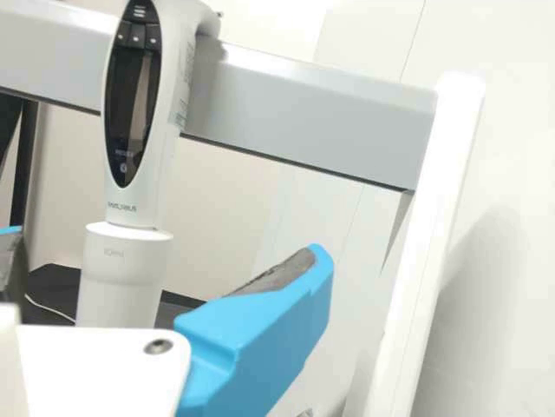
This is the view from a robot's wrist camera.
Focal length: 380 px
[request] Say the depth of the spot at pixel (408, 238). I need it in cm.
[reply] approx. 17.8 cm
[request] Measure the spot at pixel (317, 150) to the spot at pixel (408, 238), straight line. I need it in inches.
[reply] approx. 2.4 in
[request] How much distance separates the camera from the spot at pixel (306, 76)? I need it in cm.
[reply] approx. 18.3 cm
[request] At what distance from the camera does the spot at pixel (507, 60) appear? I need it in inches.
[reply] approx. 9.1 in
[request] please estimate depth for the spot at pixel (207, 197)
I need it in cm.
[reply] approx. 102.0 cm
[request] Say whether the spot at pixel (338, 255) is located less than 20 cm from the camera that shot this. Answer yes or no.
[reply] no
